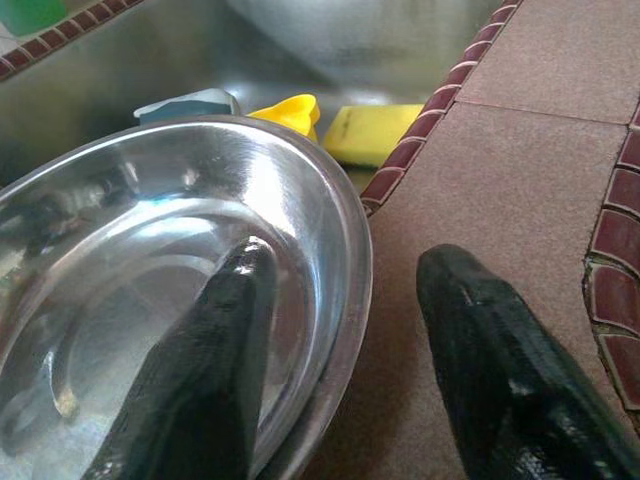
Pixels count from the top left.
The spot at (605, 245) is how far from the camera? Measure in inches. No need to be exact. 4 inches.
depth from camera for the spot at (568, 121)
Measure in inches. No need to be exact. 6 inches.
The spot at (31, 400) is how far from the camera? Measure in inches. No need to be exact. 6 inches.
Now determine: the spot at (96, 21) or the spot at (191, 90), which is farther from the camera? The spot at (191, 90).
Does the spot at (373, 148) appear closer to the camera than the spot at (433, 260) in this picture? No.
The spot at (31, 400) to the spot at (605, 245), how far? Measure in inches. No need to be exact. 8 inches.
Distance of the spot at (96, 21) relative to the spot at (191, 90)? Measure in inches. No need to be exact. 4 inches.
